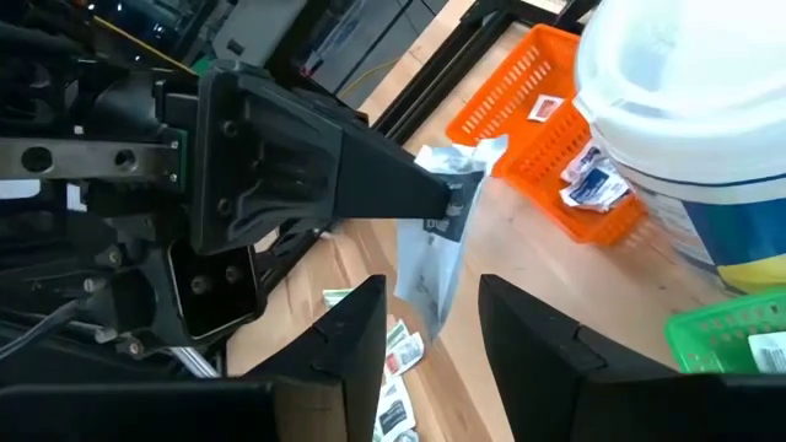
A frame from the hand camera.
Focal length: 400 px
[request] How far does the TCP still need to travel forward to reach the level of the white packet at x=462, y=165 (m)? Answer in a sentence.
[reply] For the fingertips to be even with the white packet at x=462, y=165, the arm must advance 0.029 metres.
[request] how far sideways is the white packet at x=462, y=165 from the tool tip
Answer in m. Answer in a sentence.
[reply] Compared with the fingertips, the white packet at x=462, y=165 sits off to the side by 0.010 metres to the right.
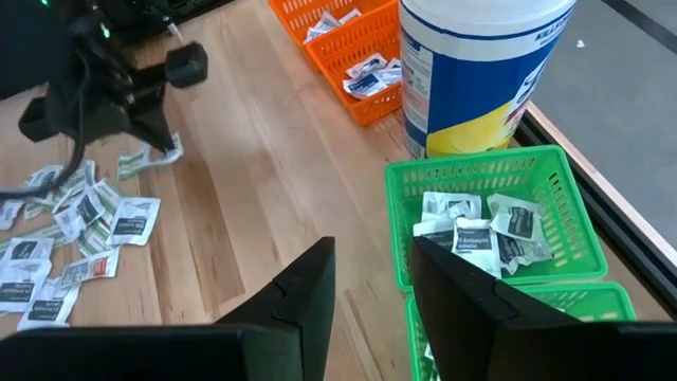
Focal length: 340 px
[request] How far does the TCP still need to travel forward to reach the level of the orange bin at x=367, y=36 (m)? Answer in a sentence.
[reply] For the fingertips to be even with the orange bin at x=367, y=36, the arm must advance 0.358 metres.
[request] how far sideways is the white printed packet at x=134, y=217 from the tool tip
Answer in m. Answer in a sentence.
[reply] Compared with the fingertips, the white printed packet at x=134, y=217 sits off to the side by 0.251 metres to the left.
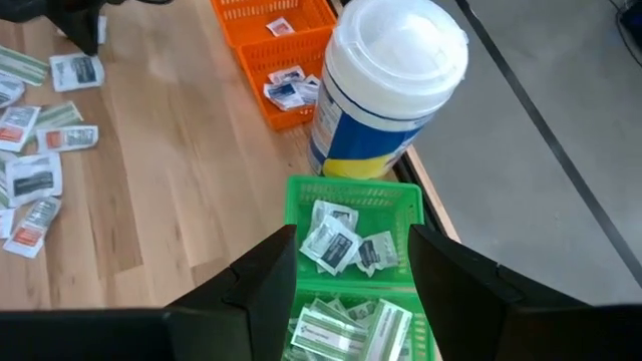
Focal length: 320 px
[request] How far does the TCP still need to travel forward to reach the level of the white packet at x=25, y=242 (m)? Answer in a sentence.
[reply] For the fingertips to be even with the white packet at x=25, y=242, the arm must advance 0.192 metres.
[request] how far sideways is the green plastic basket at x=386, y=202 from the tool tip
Answer in m. Answer in a sentence.
[reply] Compared with the fingertips, the green plastic basket at x=386, y=202 sits off to the side by 0.064 metres to the right.
